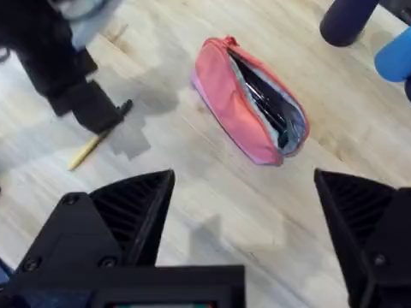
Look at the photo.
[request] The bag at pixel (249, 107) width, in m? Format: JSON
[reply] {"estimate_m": 0.119}
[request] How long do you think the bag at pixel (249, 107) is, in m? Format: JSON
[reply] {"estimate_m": 0.225}
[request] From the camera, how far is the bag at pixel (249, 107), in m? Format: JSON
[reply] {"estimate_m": 0.473}
